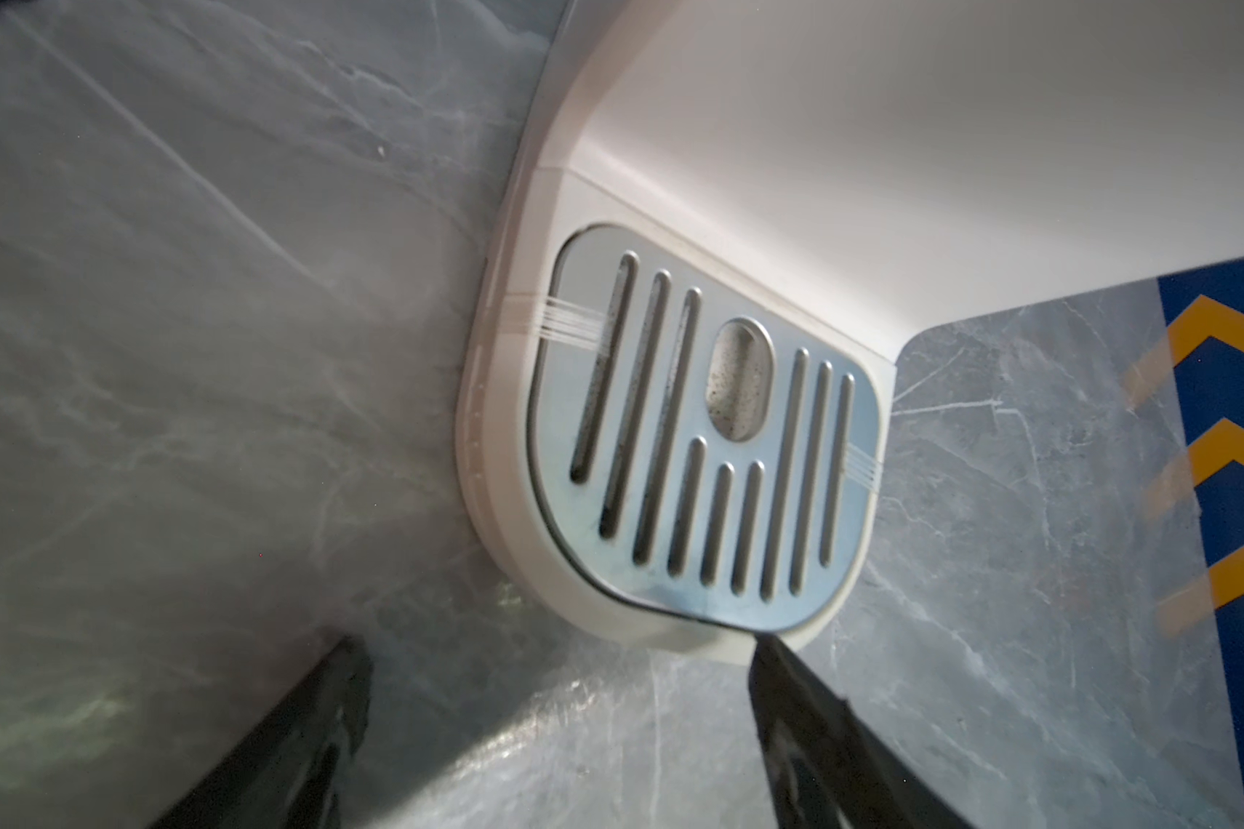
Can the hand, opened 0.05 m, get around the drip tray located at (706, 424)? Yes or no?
No
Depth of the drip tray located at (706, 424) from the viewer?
Roughly 0.116 m
